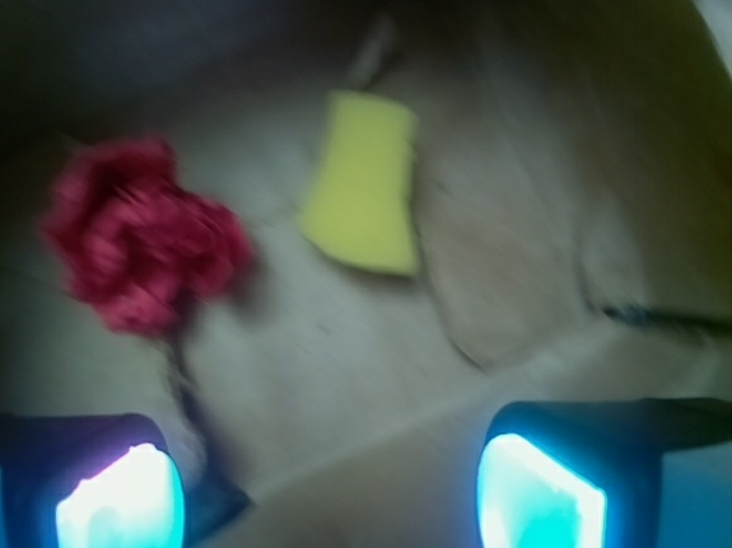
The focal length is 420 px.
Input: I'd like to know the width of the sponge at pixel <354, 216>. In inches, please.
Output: roughly 1.2 inches
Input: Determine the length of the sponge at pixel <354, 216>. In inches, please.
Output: roughly 2.2 inches
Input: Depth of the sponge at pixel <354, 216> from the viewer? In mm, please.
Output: roughly 139 millimetres
